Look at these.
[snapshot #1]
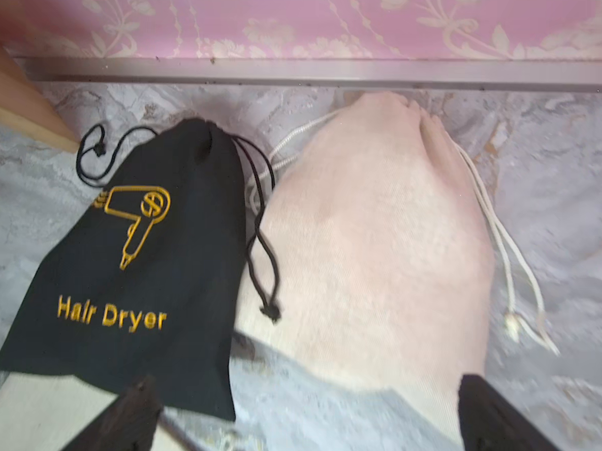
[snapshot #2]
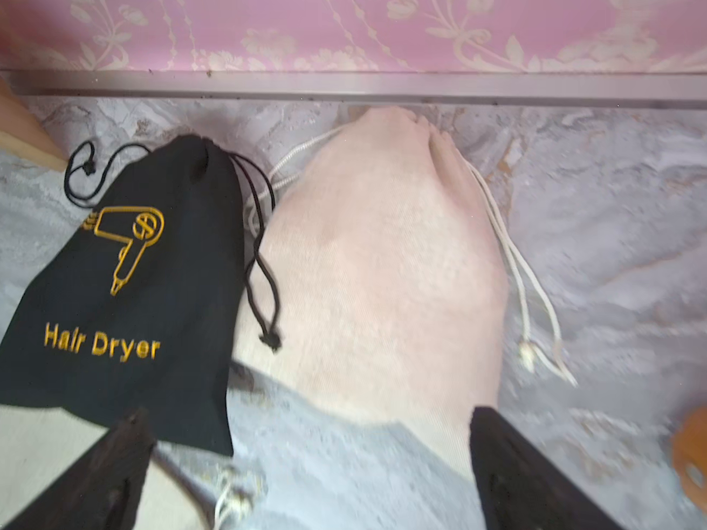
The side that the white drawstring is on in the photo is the right.
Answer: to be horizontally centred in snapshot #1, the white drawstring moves left.
